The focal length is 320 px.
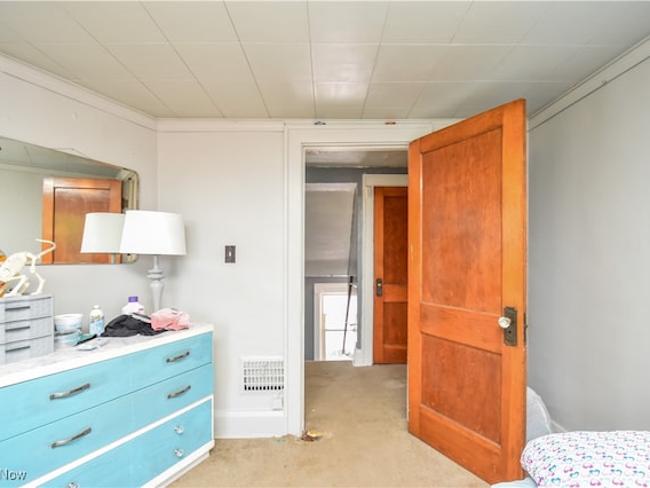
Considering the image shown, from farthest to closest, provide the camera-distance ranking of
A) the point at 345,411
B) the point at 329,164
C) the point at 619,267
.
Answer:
the point at 329,164 > the point at 345,411 > the point at 619,267

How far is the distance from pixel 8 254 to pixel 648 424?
2999 mm

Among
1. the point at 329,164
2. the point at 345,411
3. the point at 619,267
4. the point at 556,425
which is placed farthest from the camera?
the point at 329,164

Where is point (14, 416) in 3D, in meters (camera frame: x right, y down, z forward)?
(-1.11, 0.62, 1.17)

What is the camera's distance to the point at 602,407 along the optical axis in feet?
5.38

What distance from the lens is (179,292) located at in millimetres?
2276

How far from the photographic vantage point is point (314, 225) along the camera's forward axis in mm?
4310

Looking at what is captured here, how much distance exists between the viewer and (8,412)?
1.15 metres

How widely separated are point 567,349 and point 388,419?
1299mm

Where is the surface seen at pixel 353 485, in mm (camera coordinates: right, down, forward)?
(152, 1289, 1727)

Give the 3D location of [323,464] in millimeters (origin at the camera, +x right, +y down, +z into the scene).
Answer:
(-9, 1297, 1903)

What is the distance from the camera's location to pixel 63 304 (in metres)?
1.73

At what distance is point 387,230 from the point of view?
365 cm

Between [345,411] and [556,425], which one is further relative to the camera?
[345,411]

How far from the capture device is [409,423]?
2226mm

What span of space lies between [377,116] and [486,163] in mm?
804

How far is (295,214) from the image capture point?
2252mm

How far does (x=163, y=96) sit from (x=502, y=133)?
192 centimetres

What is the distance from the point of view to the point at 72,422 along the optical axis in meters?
1.33

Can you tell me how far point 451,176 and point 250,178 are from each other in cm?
133

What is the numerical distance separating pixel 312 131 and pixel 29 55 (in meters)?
1.49

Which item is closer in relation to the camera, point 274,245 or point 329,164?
point 274,245

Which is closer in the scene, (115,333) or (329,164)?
(115,333)
